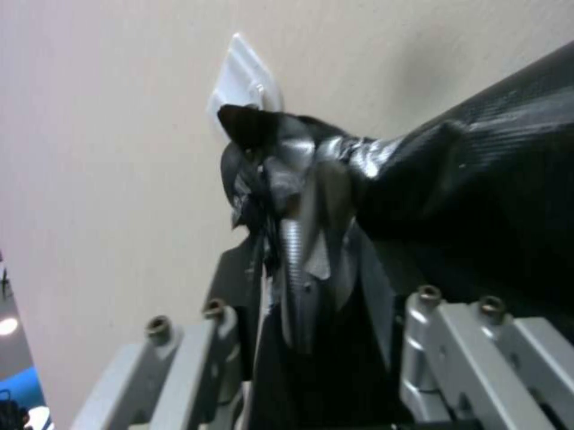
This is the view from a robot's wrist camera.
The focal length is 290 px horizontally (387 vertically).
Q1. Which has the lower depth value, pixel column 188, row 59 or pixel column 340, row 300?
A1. Pixel column 340, row 300.

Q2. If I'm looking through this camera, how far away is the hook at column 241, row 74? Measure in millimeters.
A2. 171 millimetres.

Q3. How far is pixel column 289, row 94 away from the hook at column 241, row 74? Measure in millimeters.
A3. 34 millimetres.

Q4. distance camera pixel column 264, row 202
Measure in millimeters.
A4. 110 millimetres.

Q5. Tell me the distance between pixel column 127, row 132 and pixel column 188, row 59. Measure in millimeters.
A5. 96 millimetres.

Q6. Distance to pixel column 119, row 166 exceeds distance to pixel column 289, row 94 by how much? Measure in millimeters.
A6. 111 millimetres.

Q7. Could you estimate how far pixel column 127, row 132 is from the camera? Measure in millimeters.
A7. 252 millimetres.

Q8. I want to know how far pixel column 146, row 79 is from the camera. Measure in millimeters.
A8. 226 millimetres.

